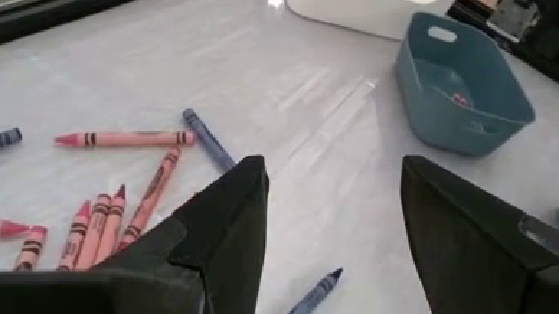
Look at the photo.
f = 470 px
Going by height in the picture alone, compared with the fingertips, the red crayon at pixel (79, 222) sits lower.
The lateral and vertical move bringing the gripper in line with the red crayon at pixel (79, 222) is 12.8 centimetres to the left and 9.8 centimetres down.
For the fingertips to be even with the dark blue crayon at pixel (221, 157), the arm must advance 19.9 centimetres.
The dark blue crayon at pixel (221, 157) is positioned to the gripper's left.
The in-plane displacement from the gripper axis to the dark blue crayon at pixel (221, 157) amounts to 6.0 centimetres to the left and 9.7 centimetres down.
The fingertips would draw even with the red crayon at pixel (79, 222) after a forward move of 12.3 centimetres.
